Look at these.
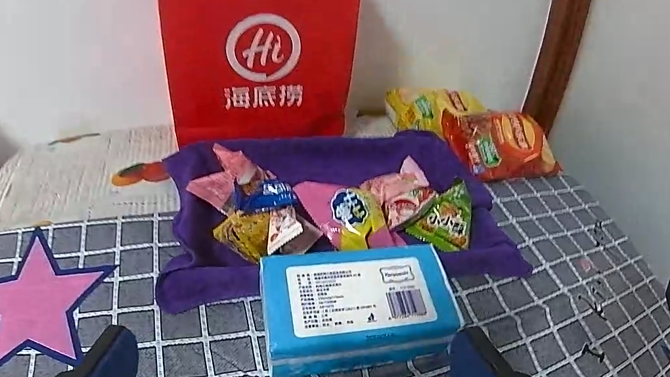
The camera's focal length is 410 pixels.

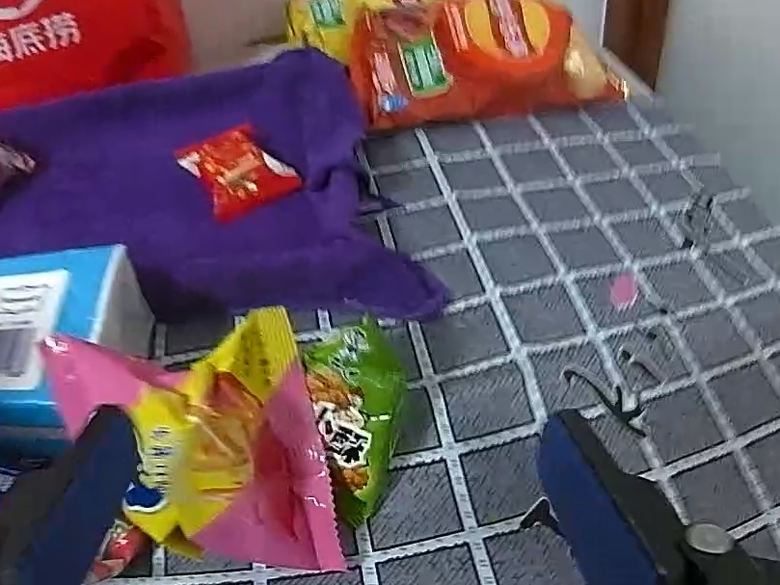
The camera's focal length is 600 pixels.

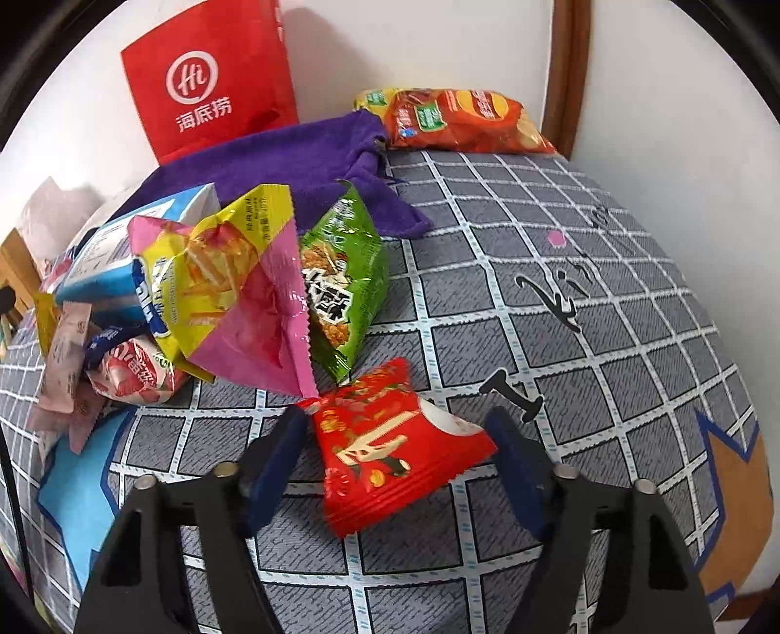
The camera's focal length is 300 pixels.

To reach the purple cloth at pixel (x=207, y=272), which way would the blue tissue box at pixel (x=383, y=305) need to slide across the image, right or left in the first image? left
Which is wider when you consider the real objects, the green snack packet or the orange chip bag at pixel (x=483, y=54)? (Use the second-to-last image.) orange chip bag
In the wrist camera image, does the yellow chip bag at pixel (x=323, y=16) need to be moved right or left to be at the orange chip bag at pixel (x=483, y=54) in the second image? right
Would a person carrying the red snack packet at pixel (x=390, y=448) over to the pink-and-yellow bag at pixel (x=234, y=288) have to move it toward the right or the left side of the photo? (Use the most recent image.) left
